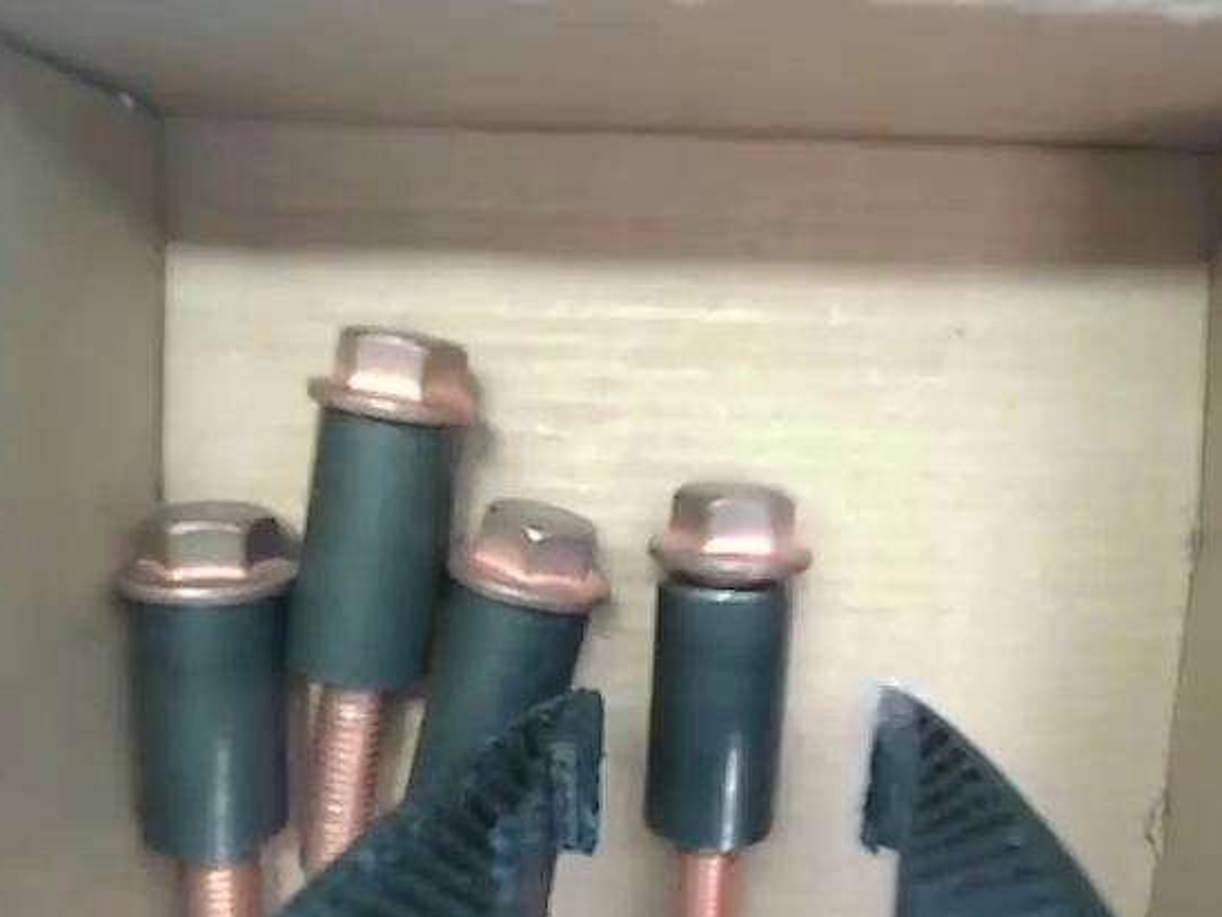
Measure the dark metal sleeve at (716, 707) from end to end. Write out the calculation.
Physical span ~ 3.4 cm
Endpoints: (708, 850), (724, 590)
Span in the image = sqrt((724 - 708)**2 + (850 - 590)**2) = 260 px
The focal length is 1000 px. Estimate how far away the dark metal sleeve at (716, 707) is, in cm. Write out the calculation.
Depth = focal length * physical span / span in the image = 1000 * 3.4 / 260 = 13.1 cm
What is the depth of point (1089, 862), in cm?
15.1
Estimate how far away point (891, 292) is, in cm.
13.6
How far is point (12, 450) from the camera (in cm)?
10.3
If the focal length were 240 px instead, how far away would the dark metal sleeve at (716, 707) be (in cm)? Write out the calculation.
Depth = focal length * physical span / span in the image = 240 * 3.4 / 260 = 3.1 cm
